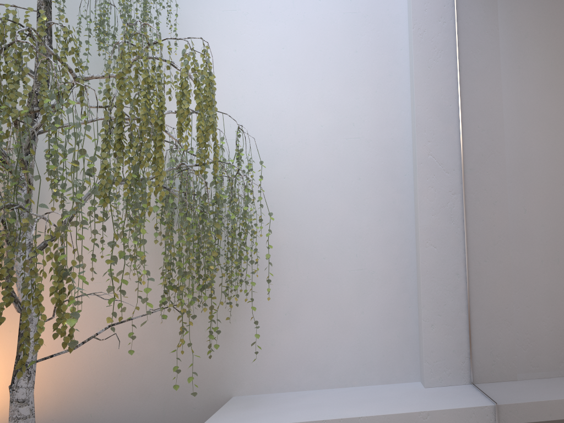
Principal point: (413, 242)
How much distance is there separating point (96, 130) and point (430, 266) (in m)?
2.27

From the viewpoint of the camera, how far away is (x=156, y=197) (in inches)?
110

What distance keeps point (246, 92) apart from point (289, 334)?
1.60 m

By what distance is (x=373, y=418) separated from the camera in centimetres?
227

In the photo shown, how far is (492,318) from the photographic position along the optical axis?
2.37 metres

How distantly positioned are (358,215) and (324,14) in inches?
54.9

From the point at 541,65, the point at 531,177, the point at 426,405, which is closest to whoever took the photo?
the point at 541,65

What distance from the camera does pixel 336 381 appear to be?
115 inches

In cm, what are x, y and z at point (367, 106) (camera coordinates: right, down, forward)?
(-32, -92, 311)

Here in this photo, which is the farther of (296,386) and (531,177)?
(296,386)

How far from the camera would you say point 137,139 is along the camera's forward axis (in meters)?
1.86

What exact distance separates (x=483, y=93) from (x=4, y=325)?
3051mm

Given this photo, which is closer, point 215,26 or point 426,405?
point 426,405

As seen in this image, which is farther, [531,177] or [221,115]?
[221,115]

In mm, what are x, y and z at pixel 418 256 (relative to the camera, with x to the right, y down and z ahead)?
(43, 89, 2932)

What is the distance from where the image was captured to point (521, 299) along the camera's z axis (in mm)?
1949

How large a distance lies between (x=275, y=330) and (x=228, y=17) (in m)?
2.08

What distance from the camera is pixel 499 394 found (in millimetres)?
2291

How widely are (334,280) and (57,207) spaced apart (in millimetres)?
1741

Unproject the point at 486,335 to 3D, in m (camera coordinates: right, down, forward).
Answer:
(0.41, 0.50, 2.50)

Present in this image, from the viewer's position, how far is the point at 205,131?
2.15 meters

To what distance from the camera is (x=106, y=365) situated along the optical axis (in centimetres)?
278

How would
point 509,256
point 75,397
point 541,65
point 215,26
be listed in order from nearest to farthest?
point 541,65 → point 509,256 → point 75,397 → point 215,26
